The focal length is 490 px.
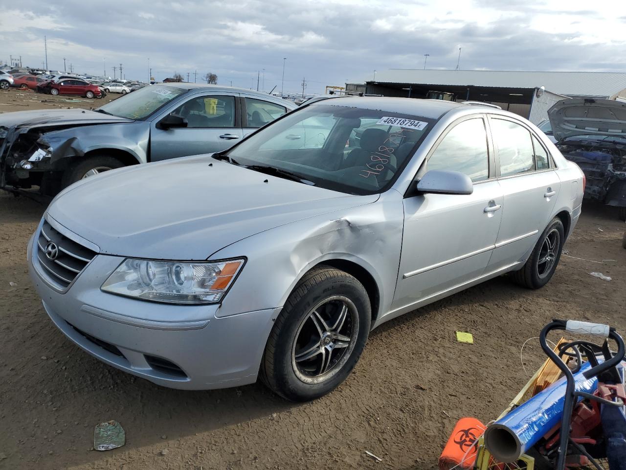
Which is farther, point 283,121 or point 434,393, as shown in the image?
point 283,121

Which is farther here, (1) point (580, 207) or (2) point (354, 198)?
(1) point (580, 207)

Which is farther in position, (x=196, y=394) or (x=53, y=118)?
(x=53, y=118)

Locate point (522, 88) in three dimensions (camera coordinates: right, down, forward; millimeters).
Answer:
(13370, -9345, 31516)

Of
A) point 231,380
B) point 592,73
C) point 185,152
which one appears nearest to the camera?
point 231,380

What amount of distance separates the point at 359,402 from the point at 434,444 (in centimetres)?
47

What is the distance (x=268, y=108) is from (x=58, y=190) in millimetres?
2839

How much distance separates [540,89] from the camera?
11922 millimetres

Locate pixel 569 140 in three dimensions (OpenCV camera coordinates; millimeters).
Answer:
(4745, -1754, 9156)

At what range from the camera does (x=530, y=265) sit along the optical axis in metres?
4.57

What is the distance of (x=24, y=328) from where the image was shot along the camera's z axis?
323cm

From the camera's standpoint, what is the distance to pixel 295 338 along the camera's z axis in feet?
8.22

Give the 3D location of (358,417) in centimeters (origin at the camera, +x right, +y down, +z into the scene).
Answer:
(25, 100, 272)

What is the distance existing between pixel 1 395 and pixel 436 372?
2.53m

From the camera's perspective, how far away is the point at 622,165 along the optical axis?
8.57 m

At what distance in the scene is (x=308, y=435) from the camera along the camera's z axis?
2.54m

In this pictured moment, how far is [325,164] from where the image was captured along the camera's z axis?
11.0 feet

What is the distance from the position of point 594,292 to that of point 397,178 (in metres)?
3.19

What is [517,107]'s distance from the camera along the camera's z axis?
42125 millimetres

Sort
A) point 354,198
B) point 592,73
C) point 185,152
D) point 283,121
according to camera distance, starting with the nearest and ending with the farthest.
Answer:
1. point 354,198
2. point 283,121
3. point 185,152
4. point 592,73

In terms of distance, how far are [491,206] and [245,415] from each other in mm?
2226

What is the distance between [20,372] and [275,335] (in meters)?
1.53

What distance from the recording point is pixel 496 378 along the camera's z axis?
3273mm
